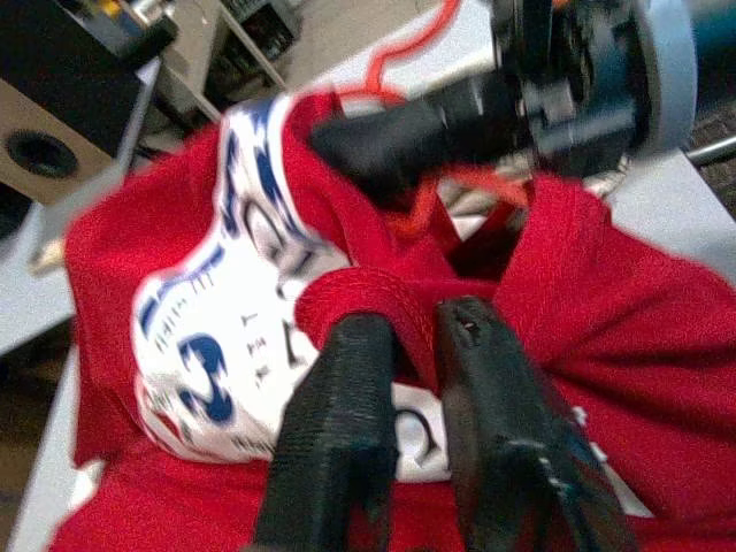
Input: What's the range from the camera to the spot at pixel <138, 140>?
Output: 877 millimeters
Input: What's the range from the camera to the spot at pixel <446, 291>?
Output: 114 millimeters
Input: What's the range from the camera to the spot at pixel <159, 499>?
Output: 259 millimeters
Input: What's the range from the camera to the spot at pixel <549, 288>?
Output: 104 millimeters
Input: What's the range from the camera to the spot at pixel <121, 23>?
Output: 1005 millimeters
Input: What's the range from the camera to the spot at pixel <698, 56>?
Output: 124 millimeters
